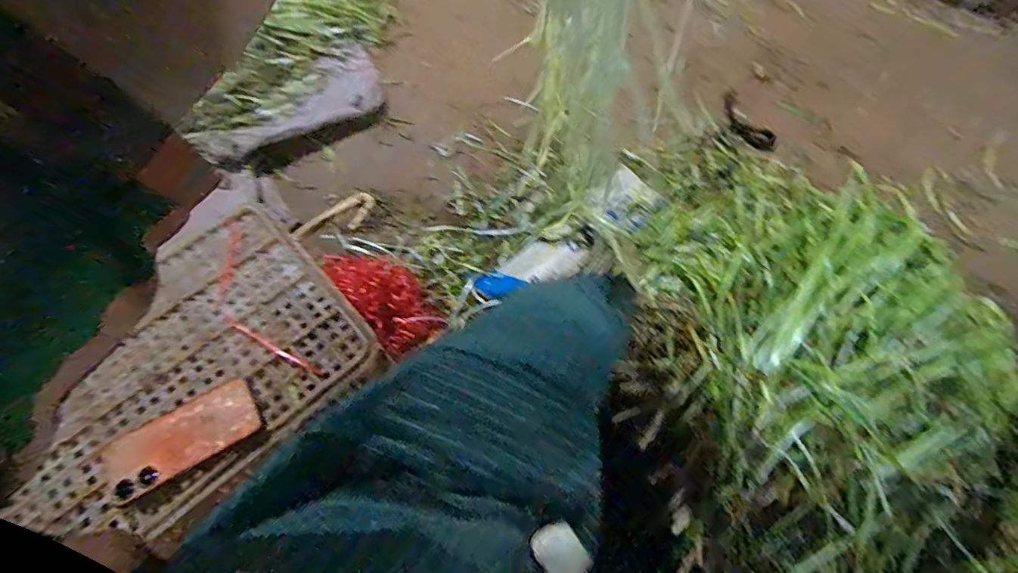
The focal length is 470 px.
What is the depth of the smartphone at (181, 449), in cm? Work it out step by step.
Opposite edges: (104, 480), (253, 398)
True size across the view ≈ 19.4 cm
Size in pixels = √((253 − 104)² + (480 − 398)²) = 170 px
Distance = focal length × true size ÷ size in pixels = 470 × 19.4 ÷ 170 = 53.6 cm
